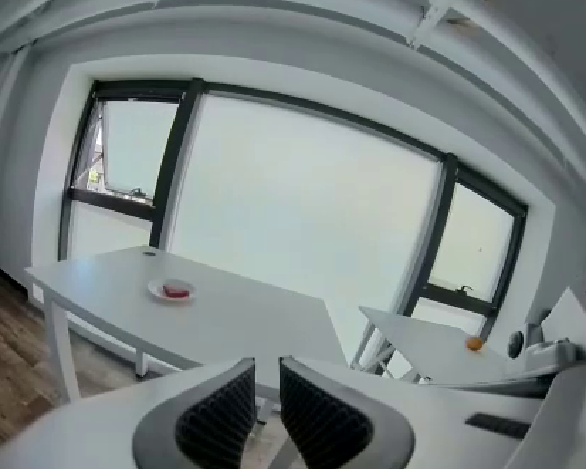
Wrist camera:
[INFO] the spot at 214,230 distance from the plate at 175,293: 0.8 metres
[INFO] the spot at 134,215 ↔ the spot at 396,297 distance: 1.8 metres
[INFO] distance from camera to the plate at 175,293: 0.5 metres
